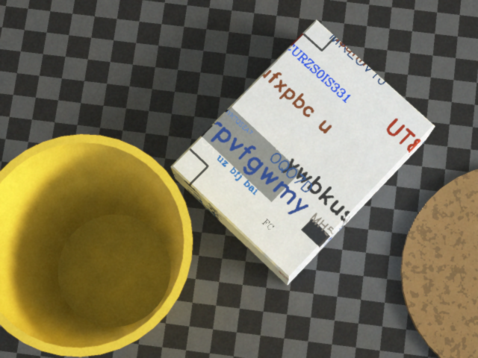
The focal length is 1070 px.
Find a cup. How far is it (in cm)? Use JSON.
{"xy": [89, 245], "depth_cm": 46.2}
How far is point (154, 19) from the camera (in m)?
0.485
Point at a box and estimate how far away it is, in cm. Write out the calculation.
Location: (302, 151)
Edges: (227, 227), (375, 72)
Span in pixels = √((375 - 227)² + (227 - 72)²) = 214 px
Actual span ≈ 9.0 cm
Depth = focal length × actual span / span in pixels = 1070 × 9.0 / 214 = 45.0 cm
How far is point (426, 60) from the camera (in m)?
0.479
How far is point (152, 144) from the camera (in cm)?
47.4
